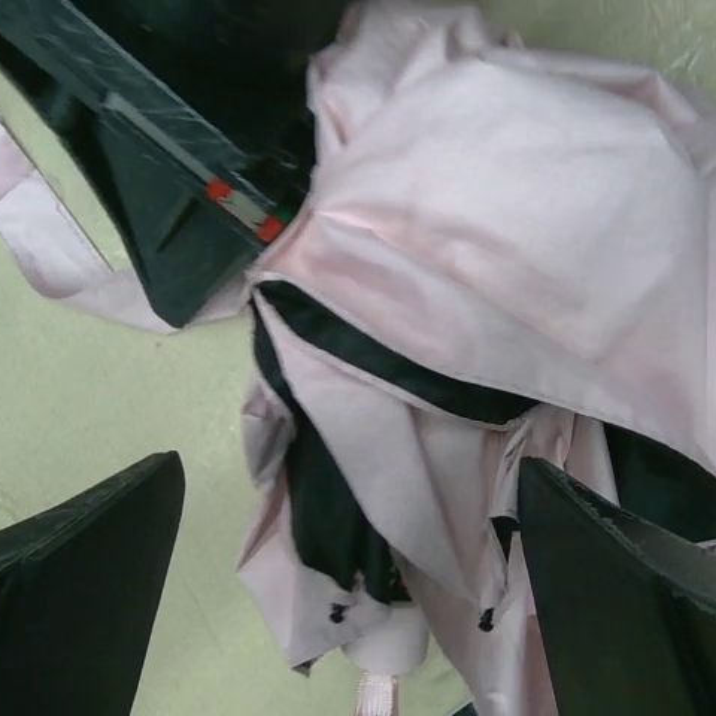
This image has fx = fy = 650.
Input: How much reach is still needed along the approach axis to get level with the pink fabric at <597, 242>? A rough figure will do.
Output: 3 centimeters
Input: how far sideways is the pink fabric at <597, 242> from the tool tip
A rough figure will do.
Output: right by 5 centimeters
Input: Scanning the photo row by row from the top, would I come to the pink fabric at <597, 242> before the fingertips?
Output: yes
